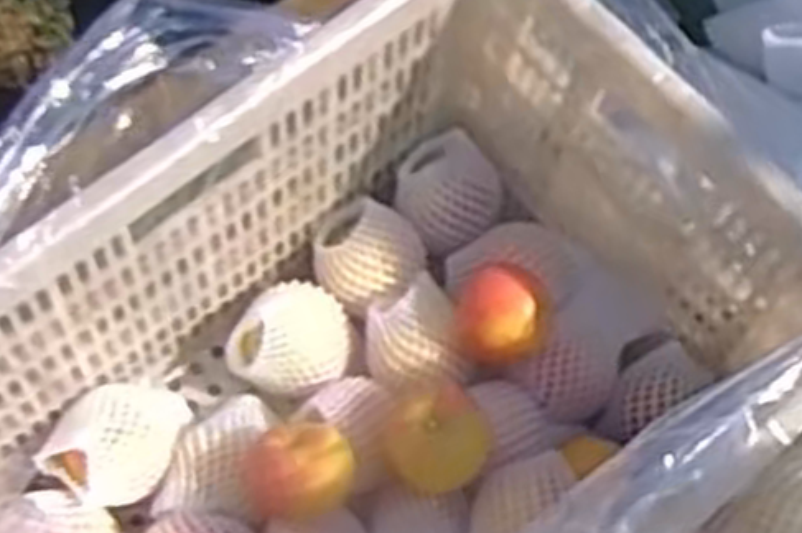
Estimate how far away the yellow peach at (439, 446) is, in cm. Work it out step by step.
Edge pixels: (438, 383), (438, 496)
Real span: about 7.8 cm
Span in pixels = 496 - 383 = 113 px
Focal length: about 1260 px
Depth = focal length * real span / span in pixels = 1260 * 7.8 / 113 = 87.0 cm
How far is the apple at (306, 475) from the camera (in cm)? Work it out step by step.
Edge pixels: (244, 471), (355, 470)
Real span: about 7.6 cm
Span in pixels = sqrt((355 - 244)^2 + (471 - 470)^2) = 111 px
Depth = focal length * real span / span in pixels = 1260 * 7.6 / 111 = 86.3 cm
